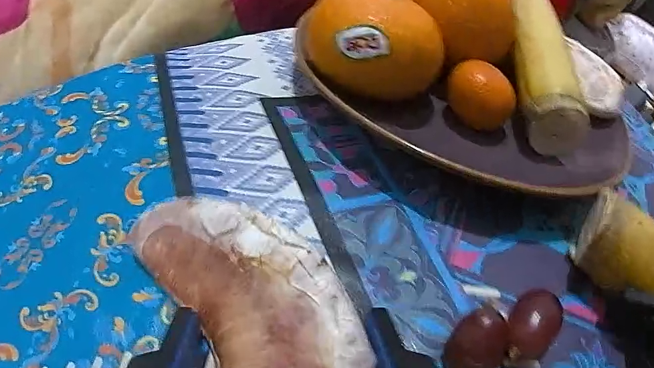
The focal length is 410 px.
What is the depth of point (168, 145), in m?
0.17
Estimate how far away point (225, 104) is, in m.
0.19
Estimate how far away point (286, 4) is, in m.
0.35
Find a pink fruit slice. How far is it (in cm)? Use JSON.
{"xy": [269, 333], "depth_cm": 10.7}
